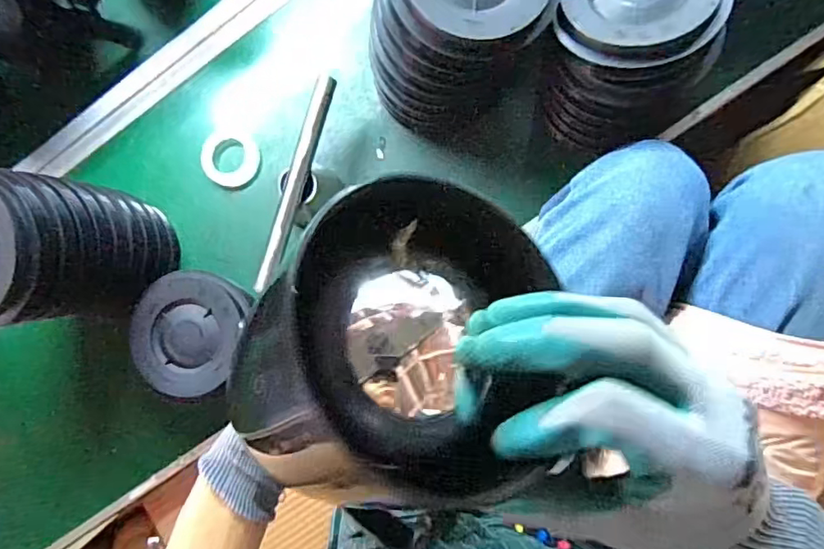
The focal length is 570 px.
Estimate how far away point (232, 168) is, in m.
0.569
